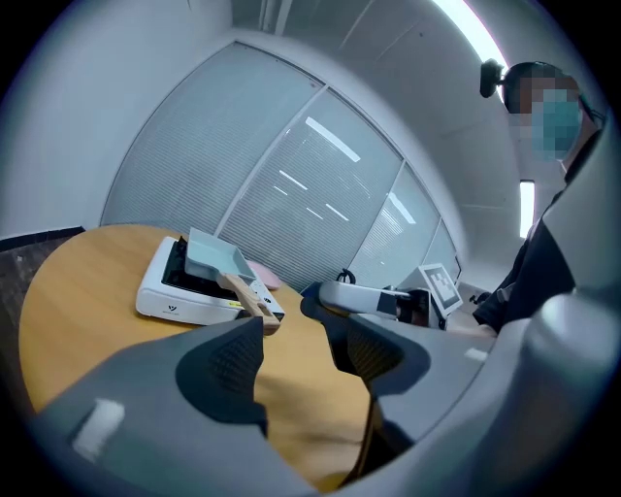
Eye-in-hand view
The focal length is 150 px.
Operator: Please give distance of the pan at x=215, y=257 from the spot at pixel x=310, y=236. Answer in mm. Tell me briefly.
Robot: 813 millimetres or so.
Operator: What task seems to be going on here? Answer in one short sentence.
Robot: A gripper seems to be handling a small pan on a white tabletop stove.
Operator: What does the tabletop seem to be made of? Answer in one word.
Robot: Wood
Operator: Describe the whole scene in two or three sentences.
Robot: A wide fisheye view shows a rounded, light brown table with a white appliance on it, and a grey pan with a wood-coloured handle resting on top. Dark-tipped gripper jaws reach in from the bottom, and a person in a face mask is on the right. Behind the table are glass panels with blinds, with bright strip lights on the ceiling.
Operator: If I'm looking through this camera, how far away is the spot at pixel x=408, y=213, in mm? Answer in a sentence.
Robot: Its depth is about 1461 millimetres.
